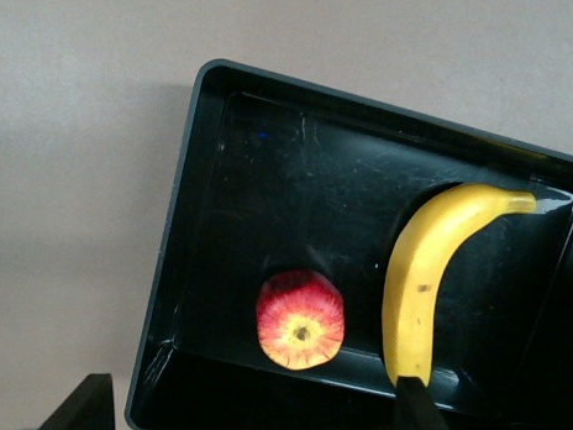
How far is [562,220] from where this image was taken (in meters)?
0.39

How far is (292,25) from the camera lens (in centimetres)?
35.9

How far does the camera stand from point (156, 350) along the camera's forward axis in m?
0.35

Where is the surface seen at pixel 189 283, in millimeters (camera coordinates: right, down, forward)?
(-80, 57, 395)

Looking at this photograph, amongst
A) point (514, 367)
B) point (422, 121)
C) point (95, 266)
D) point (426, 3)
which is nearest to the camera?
point (422, 121)

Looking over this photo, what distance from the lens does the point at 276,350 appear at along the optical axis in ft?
1.12

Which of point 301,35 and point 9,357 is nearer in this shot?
point 301,35

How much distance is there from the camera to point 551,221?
393 mm

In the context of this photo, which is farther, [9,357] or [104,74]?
[9,357]

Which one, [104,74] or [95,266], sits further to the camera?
[95,266]

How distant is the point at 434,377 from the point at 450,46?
27.6cm

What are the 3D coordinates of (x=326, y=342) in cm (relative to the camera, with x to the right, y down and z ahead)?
(2.9, 9.1, 34.0)

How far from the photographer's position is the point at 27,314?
1.297 feet

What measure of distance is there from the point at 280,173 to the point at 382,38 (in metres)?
0.13

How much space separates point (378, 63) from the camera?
367 millimetres

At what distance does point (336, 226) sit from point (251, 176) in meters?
0.08

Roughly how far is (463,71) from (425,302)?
0.18 metres

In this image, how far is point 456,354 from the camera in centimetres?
41.4

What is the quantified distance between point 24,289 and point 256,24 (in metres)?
0.28

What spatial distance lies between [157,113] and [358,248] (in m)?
0.19

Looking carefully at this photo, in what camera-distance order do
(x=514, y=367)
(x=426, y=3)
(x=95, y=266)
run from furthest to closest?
1. (x=514, y=367)
2. (x=95, y=266)
3. (x=426, y=3)

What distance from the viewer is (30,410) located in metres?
0.41

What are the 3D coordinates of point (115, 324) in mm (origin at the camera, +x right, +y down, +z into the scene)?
(-144, 92, 401)
